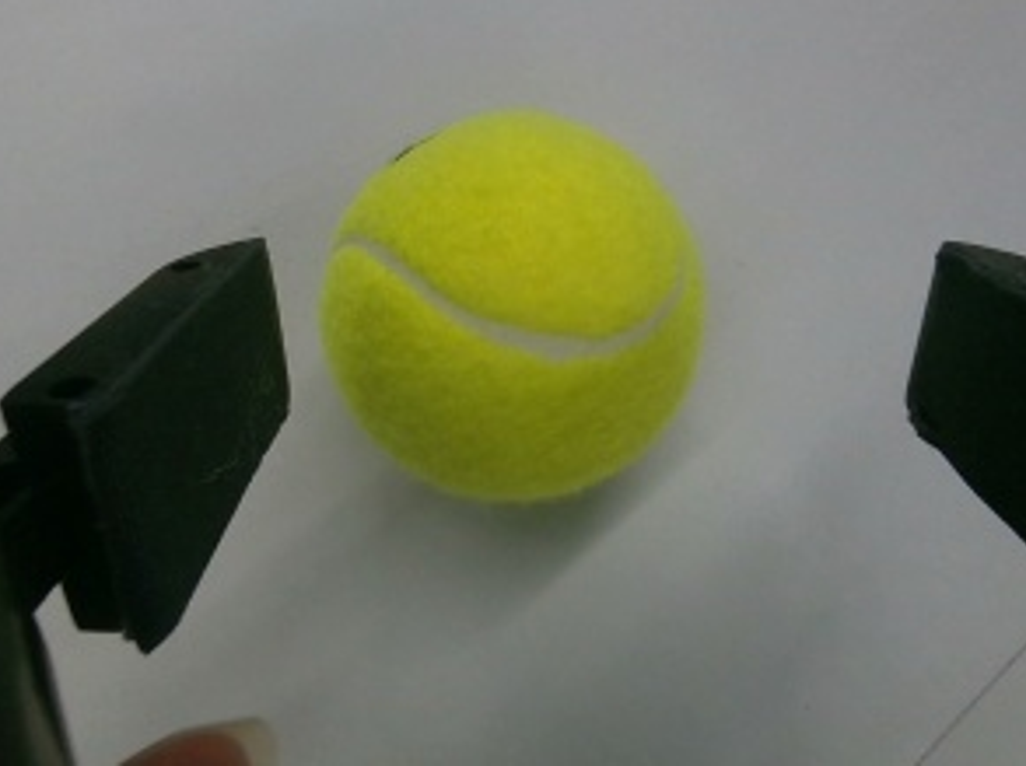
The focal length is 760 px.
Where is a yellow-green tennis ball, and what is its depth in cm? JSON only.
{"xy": [516, 288], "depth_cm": 10.5}
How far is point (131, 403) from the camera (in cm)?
6.8
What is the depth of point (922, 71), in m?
0.204
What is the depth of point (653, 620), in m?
0.150
